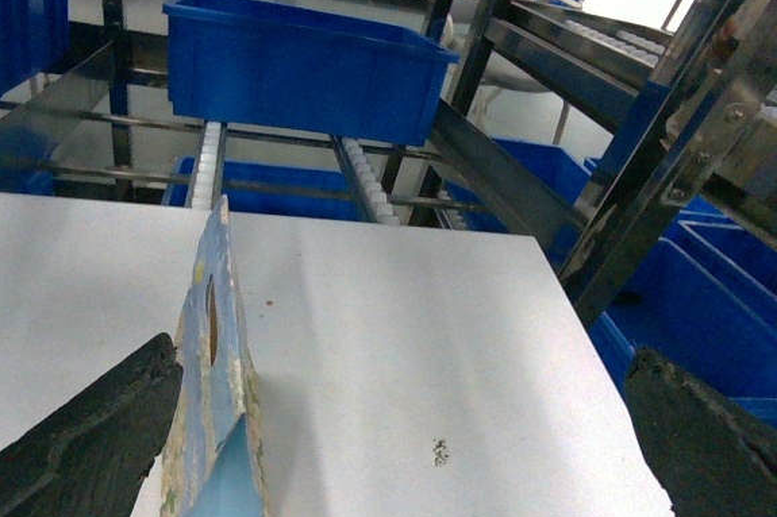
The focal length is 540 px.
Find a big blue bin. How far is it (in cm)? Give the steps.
Location: (250, 61)
Edges: (169, 50), (439, 93)
Size in pixels = √((439 - 169)² + (93 - 50)²) = 273 px
True size ≈ 44.6 cm
Distance from the camera = focal length × true size / size in pixels = 540 × 44.6 / 273 = 88.2 cm
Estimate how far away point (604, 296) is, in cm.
71.2
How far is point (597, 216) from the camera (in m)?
0.60
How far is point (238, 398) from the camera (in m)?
0.19
